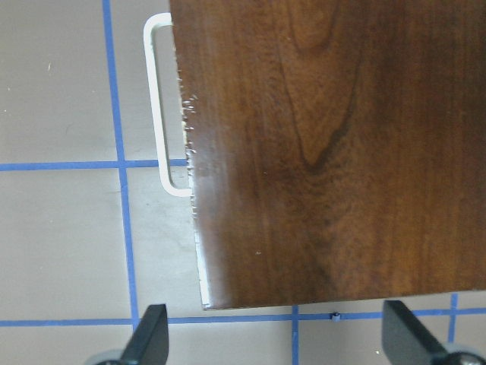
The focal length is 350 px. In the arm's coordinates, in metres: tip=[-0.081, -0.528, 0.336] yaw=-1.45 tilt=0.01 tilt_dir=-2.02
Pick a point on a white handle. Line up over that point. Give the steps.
White handle: pixel (159, 20)
Going straight down, the gripper lands at: (259, 232)
Gap right in the image ≈ -0.085 m
Gap up in the image ≈ 0.187 m
Image right, in the arm's axes = (cos(yaw), sin(yaw)) = (cos(-1.45), sin(-1.45)) = (0.121, -0.993)
Image up, in the arm's axes = (-sin(yaw), cos(yaw)) = (0.993, 0.121)
Move = gap right × image right + gap up × image up = -0.085 × (0.121, -0.993) + 0.187 × (0.993, 0.121) = (0.175, 0.107) m
New position = tip + move = (-0.081, -0.528) + (0.175, 0.107) = (0.094, -0.421) m
Length of the move = √(0.175² + 0.107²) = 0.205 m
Lined up before the move (within 0.02 m)? 0.205 ≥ 0.02, so no
